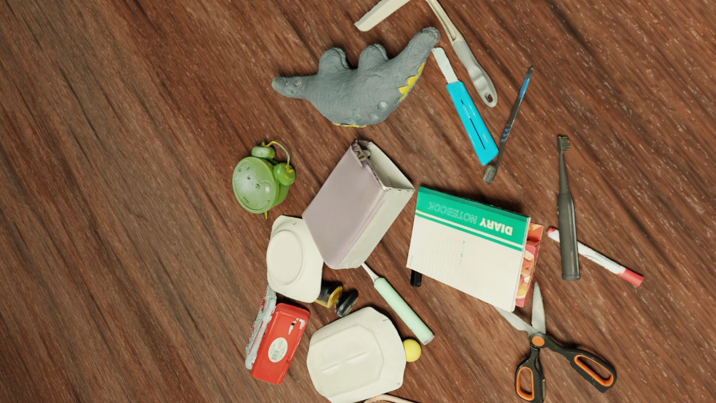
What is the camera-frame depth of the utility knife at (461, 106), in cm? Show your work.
Edge pixels: (435, 47), (491, 160)
Real size across the line of sight ≈ 20.4 cm
Apparent size = √((491 - 435)² + (160 - 47)²) = 126 px
Focal length ≈ 510 px
Distance = focal length × real size / apparent size = 510 × 20.4 / 126 = 82.6 cm
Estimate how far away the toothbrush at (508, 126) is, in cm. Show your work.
Edge pixels: (531, 66), (486, 183)
Real size across the line of sight ≈ 19.2 cm
Apparent size = √((531 - 486)² + (183 - 66)²) = 125 px
Distance = focal length × real size / apparent size = 510 × 19.2 / 125 = 78.3 cm
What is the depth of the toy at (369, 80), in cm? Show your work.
Edge pixels: (271, 81), (433, 47)
Real size across the line of sight ≈ 28.3 cm
Apparent size = √((433 - 271)² + (81 - 47)²) = 166 px
Distance = focal length × real size / apparent size = 510 × 28.3 / 166 = 86.9 cm
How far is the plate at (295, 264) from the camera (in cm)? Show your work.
Edge pixels: (294, 217), (294, 299)
Real size across the line of sight ≈ 16.7 cm
Apparent size = 299 - 217 = 82 px
Distance = focal length × real size / apparent size = 510 × 16.7 / 82 = 103.9 cm
